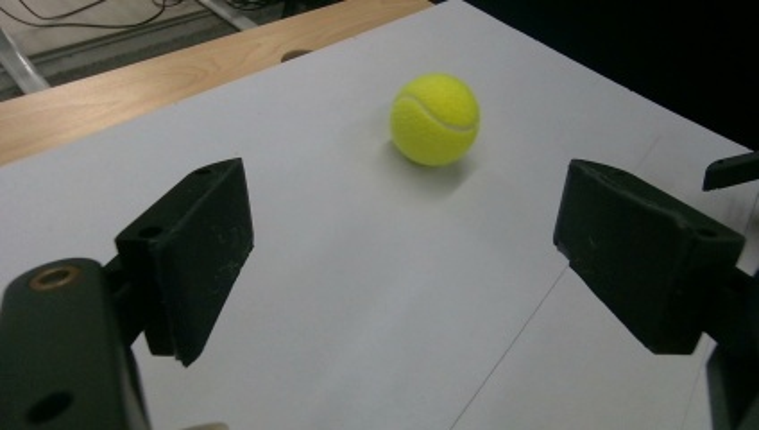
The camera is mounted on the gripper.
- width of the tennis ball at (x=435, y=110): 0.061 m
